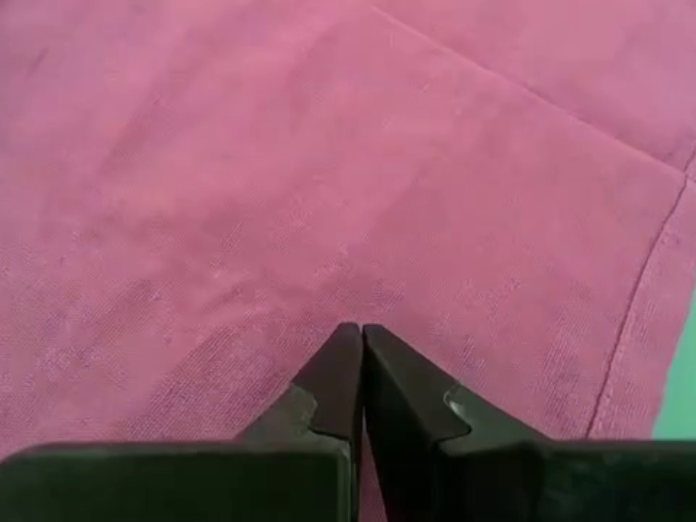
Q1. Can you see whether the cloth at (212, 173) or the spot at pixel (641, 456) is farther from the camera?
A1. Looks like the cloth at (212, 173).

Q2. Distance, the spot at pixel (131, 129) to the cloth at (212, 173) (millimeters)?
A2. That's roughly 27 millimeters.

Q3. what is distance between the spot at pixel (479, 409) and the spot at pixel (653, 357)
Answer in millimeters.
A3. Around 86 millimeters, point to point.

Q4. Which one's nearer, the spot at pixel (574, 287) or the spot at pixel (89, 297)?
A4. Pretty sure it's the spot at pixel (89, 297).

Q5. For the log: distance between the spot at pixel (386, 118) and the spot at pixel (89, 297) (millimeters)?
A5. I get 98 millimeters.

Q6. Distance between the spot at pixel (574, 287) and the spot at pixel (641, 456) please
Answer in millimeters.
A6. It's about 104 millimeters.

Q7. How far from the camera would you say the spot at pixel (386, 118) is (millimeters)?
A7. Maybe 146 millimeters.

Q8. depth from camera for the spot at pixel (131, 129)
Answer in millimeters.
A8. Maybe 129 millimeters.

